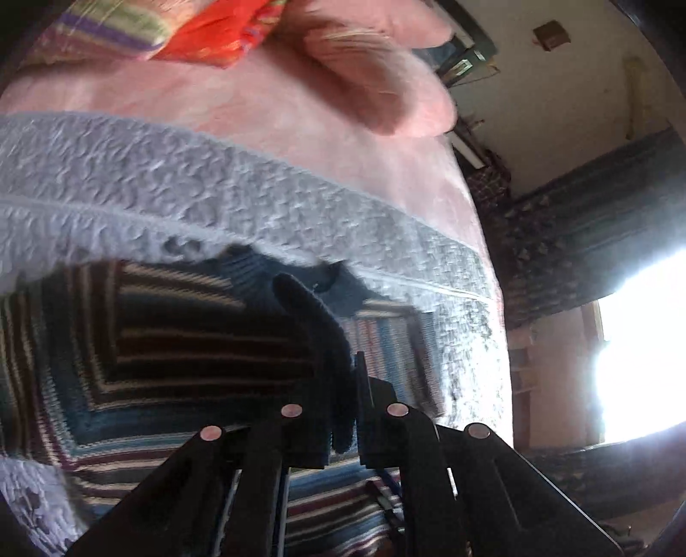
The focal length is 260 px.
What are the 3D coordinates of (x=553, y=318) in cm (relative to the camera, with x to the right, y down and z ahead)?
(182.9, 24.1, 174.8)

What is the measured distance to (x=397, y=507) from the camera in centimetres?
21.1

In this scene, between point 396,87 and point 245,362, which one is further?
point 396,87

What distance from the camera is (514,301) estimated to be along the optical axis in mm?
2058

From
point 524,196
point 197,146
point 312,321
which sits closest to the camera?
point 312,321

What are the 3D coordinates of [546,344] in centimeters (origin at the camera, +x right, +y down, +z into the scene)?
(179.1, 46.8, 178.6)

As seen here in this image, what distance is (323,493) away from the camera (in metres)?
0.248

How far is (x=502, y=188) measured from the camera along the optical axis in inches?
73.84

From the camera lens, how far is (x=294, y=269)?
0.321 m

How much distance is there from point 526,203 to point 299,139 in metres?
2.551

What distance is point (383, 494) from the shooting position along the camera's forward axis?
22.3cm

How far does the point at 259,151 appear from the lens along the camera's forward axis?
13.37 inches

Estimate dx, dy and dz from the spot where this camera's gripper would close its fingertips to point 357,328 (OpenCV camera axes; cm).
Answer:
(1.9, 1.4, 21.5)

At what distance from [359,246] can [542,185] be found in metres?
2.659

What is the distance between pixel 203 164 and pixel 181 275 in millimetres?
156

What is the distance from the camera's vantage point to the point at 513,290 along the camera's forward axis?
6.850ft

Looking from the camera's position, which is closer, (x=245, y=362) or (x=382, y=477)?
(x=245, y=362)

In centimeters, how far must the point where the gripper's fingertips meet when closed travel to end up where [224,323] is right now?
16.4

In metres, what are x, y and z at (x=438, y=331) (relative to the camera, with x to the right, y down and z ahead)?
(0.184, 0.078, 0.483)

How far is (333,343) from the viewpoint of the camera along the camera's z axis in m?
0.120

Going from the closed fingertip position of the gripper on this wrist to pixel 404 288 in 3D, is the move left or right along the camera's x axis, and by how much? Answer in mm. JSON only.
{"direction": "right", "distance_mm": 105}

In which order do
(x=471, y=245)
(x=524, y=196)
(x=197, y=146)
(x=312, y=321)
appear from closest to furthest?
(x=312, y=321) < (x=197, y=146) < (x=471, y=245) < (x=524, y=196)

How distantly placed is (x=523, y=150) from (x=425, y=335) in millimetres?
2280

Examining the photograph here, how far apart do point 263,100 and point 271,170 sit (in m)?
0.181

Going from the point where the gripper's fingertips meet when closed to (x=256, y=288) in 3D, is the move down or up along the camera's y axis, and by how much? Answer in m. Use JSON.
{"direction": "up", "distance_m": 0.037}

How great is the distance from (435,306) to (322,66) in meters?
0.691
